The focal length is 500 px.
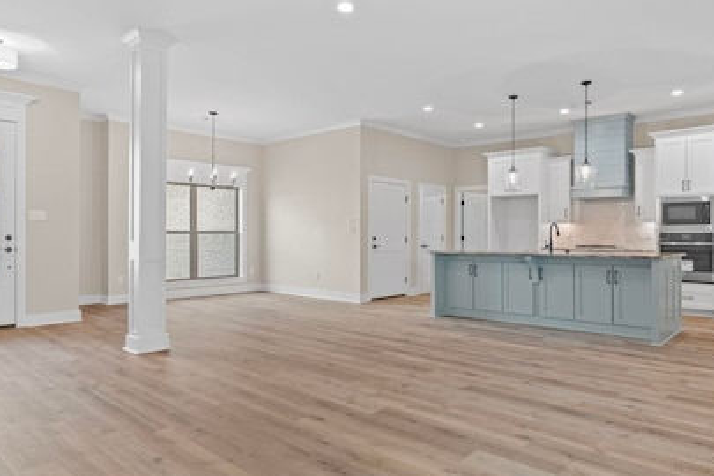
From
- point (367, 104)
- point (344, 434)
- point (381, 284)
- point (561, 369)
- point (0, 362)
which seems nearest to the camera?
point (344, 434)

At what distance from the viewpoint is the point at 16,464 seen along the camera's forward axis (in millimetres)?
2632

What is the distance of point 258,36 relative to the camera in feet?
15.8

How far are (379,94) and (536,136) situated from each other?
11.3 feet

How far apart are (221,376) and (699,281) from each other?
20.1 ft

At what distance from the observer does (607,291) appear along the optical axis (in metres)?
5.06

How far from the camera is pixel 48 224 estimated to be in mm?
6550

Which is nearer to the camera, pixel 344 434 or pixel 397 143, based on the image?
pixel 344 434

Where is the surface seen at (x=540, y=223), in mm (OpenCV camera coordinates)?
(3070, -250, 8051)

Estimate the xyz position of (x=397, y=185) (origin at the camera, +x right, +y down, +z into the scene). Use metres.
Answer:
(0.75, -0.92, 8.80)

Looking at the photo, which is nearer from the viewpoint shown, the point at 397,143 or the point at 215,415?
the point at 215,415

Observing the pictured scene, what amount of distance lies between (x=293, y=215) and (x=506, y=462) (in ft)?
24.1

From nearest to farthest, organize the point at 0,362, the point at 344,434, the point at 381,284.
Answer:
the point at 344,434 → the point at 0,362 → the point at 381,284

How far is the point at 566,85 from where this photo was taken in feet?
19.3

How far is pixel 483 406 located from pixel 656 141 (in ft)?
18.1

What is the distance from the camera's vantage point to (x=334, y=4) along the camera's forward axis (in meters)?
4.08

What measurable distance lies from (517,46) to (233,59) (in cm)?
295

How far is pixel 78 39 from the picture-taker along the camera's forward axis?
16.8 ft

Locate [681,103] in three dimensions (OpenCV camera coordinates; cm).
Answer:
(447, -186, 640)

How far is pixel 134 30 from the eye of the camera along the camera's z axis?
4817mm

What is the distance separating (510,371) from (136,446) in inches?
103

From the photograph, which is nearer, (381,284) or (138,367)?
(138,367)

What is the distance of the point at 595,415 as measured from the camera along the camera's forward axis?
9.55 ft
